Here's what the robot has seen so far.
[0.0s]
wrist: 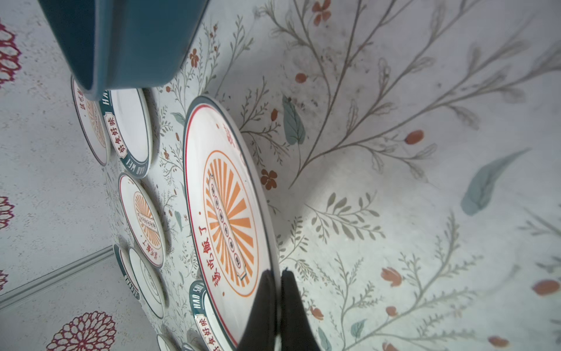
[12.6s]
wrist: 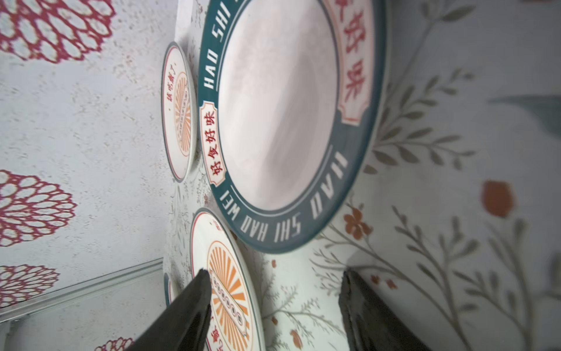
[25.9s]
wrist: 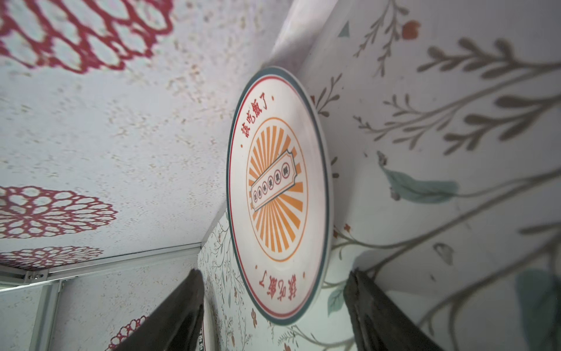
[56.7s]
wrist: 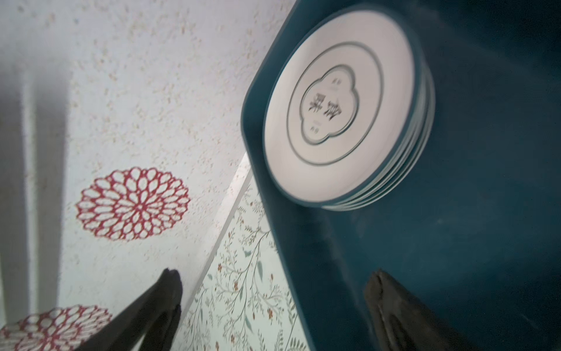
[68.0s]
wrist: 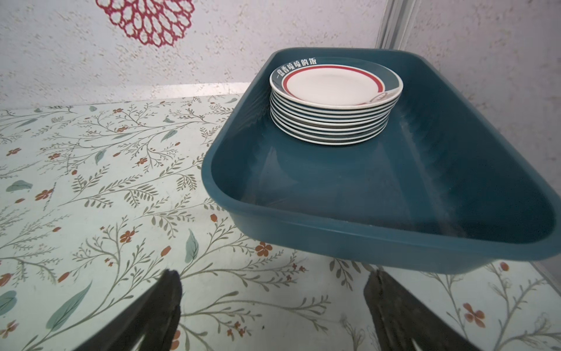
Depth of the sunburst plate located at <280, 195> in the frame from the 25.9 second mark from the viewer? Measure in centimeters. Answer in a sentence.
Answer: The distance from the camera to the sunburst plate located at <280, 195> in the frame from the 25.9 second mark is 15.7 cm.
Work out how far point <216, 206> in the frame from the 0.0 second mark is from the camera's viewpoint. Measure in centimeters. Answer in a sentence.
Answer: The distance from the camera to point <216, 206> in the frame from the 0.0 second mark comes out to 17.7 cm.
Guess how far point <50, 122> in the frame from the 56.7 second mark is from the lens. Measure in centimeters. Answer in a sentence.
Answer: Looking through the camera, point <50, 122> in the frame from the 56.7 second mark is about 24.1 cm away.
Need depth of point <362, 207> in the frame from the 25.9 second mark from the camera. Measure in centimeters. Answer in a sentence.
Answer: Measured from the camera, point <362, 207> in the frame from the 25.9 second mark is 9.5 cm away.
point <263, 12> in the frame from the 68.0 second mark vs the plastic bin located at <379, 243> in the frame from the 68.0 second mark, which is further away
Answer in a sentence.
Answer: From the camera's viewpoint, the farther of point <263, 12> in the frame from the 68.0 second mark and the plastic bin located at <379, 243> in the frame from the 68.0 second mark is point <263, 12> in the frame from the 68.0 second mark.
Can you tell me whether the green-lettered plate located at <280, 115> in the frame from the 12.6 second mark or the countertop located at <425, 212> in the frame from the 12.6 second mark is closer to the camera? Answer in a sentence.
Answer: Comparing the green-lettered plate located at <280, 115> in the frame from the 12.6 second mark and the countertop located at <425, 212> in the frame from the 12.6 second mark, the smaller distance from the camera belongs to the countertop.
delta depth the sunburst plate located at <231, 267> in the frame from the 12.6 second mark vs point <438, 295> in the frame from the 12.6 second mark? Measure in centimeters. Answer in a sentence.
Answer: Relative to the camera, the sunburst plate located at <231, 267> in the frame from the 12.6 second mark is deeper than point <438, 295> in the frame from the 12.6 second mark by 12.8 cm.
